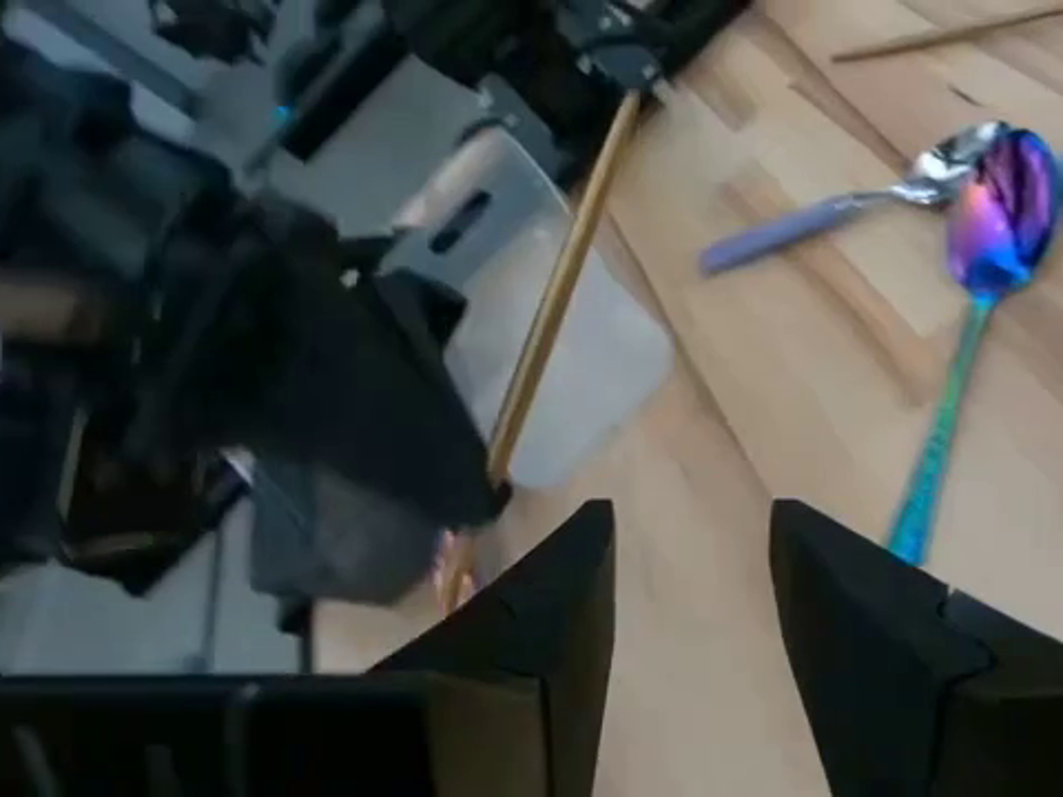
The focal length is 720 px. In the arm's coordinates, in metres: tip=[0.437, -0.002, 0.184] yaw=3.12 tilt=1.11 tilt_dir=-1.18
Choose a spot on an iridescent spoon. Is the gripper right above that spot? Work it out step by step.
Iridescent spoon: pixel (1006, 206)
Spot straight below the gripper: (1035, 719)
Gap right in the image ≈ 0.050 m, after correcting for the viewing angle (in raw pixels, the point is left of the landing spot)
Gap up in the image ≈ 0.182 m
Image right, in the arm's axes = (cos(yaw), sin(yaw)) = (cos(3.12), sin(3.12)) = (-1.000, 0.022)
Image up, in the arm's axes = (-sin(yaw), cos(yaw)) = (-0.022, -1.000)
Move = gap right × image right + gap up × image up = 0.050 × (-1.000, 0.022) + 0.182 × (-0.022, -1.000) = (-0.054, -0.181) m
New position = tip + move = (0.437, -0.002) + (-0.054, -0.181) = (0.383, -0.183) m
Distance to move = √((-0.054)² + (-0.181)²) = 0.189 m
Lined up (within 0.02 m)? 0.189 ≥ 0.02, so no
